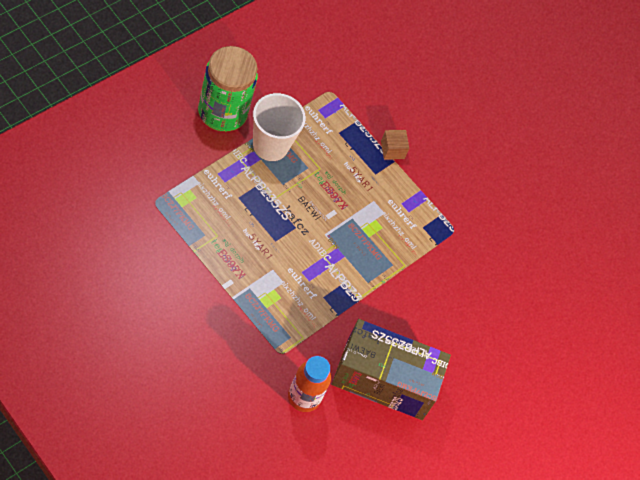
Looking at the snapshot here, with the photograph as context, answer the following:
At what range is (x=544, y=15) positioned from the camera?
7.440ft

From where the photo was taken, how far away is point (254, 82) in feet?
6.586

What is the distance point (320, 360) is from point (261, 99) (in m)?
0.383

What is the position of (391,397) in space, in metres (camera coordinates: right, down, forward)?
(0.090, 0.198, 1.911)

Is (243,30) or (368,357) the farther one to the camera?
(243,30)

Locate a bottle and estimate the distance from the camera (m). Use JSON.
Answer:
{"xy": [310, 384], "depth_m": 1.850}

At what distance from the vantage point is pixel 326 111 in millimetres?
2122

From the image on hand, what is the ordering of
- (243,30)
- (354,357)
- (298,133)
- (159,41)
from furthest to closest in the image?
(159,41) → (243,30) → (298,133) → (354,357)

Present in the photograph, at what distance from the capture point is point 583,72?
223.3 centimetres

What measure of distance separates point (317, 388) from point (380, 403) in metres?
0.119

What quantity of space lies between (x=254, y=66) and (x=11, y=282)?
16.56 inches

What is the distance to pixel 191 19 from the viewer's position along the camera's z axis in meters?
3.043

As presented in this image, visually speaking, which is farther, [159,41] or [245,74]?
[159,41]

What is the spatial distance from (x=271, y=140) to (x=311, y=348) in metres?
0.280

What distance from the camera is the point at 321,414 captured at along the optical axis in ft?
6.297

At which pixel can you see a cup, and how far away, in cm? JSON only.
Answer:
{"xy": [276, 125], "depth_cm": 207.7}

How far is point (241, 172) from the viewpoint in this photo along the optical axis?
6.740 feet

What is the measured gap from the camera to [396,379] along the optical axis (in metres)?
1.881

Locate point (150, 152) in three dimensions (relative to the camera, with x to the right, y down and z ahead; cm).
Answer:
(-22.8, -11.8, 204.5)
